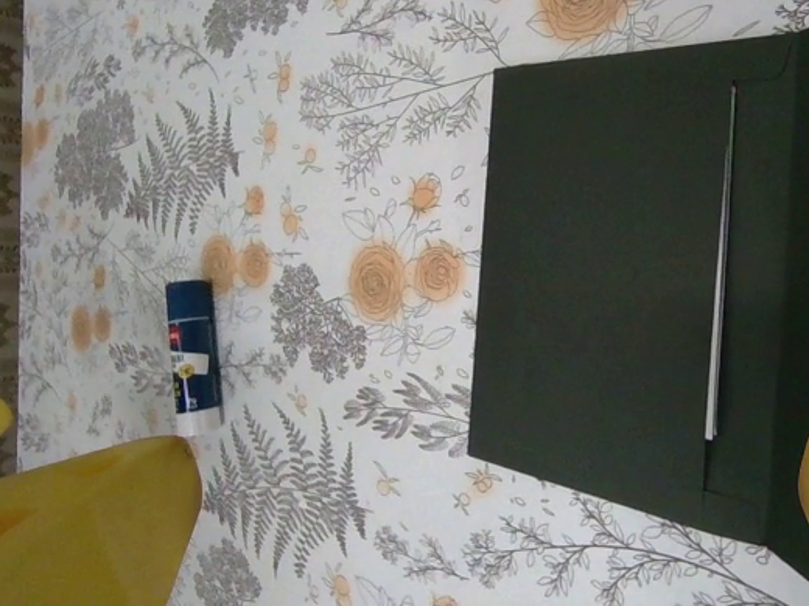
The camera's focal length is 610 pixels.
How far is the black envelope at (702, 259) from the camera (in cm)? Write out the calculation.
True size ≈ 17.4 cm
Opposite edges: (684, 523), (718, 44)
Size in the image = √((718 − 684)² + (523 − 44)²) = 480 px
Distance = focal length × true size ÷ size in the image = 610 × 17.4 ÷ 480 = 22.1 cm
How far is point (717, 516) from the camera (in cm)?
21.3
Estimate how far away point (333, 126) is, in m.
0.337
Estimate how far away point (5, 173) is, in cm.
65.7
